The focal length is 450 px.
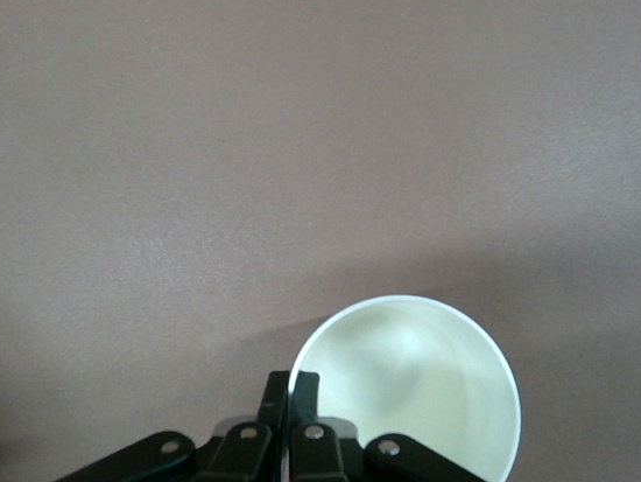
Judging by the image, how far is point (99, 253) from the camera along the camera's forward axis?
0.775ft

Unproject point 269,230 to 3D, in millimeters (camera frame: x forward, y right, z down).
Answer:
(232, -26, -5)

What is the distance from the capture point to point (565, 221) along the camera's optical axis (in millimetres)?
225

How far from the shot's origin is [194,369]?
23.0 cm

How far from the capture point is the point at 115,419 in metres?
0.230

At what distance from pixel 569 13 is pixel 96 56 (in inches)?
9.86

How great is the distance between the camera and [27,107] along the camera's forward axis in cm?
24.4

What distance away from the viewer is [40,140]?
0.794 feet

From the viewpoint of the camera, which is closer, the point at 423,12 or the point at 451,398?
the point at 451,398

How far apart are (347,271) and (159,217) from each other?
0.102 m

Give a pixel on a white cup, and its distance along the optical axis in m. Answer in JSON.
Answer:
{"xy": [416, 397], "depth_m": 0.215}

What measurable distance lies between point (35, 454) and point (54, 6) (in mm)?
240

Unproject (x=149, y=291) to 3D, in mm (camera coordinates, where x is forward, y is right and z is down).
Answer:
(234, -89, 26)

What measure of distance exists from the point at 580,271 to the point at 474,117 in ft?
0.306

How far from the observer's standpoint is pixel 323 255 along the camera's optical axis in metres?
0.230

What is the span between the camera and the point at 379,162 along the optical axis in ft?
0.759

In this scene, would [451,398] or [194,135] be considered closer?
[451,398]

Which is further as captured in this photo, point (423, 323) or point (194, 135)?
point (194, 135)
